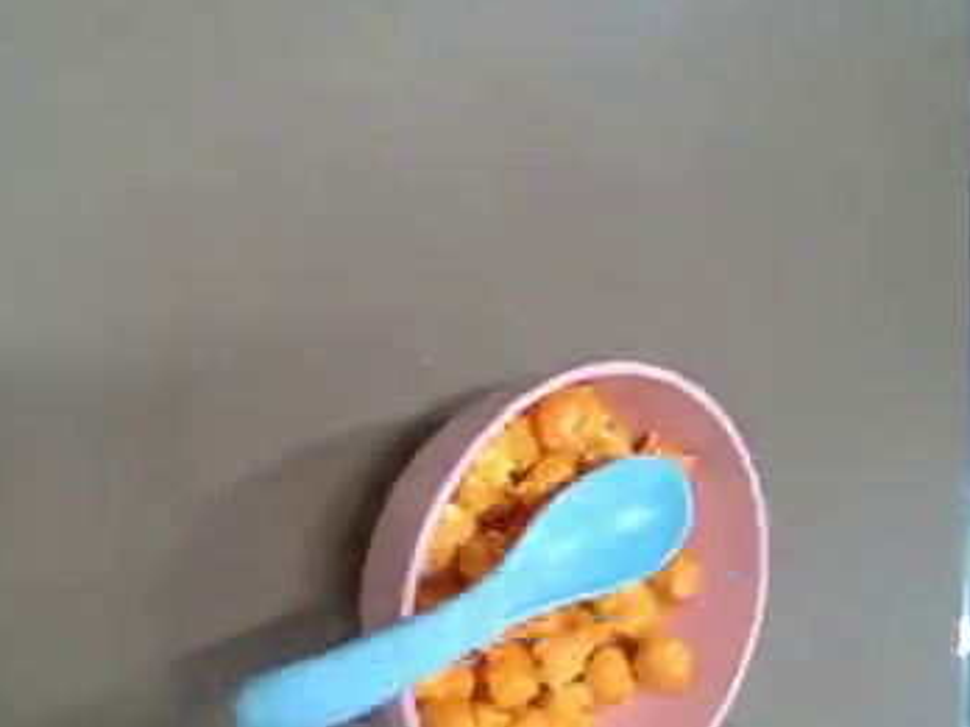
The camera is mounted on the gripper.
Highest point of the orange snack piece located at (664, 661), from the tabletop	0.047 m
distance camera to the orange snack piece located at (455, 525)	0.290 m
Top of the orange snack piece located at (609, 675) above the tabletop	0.036 m
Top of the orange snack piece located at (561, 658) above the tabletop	0.036 m
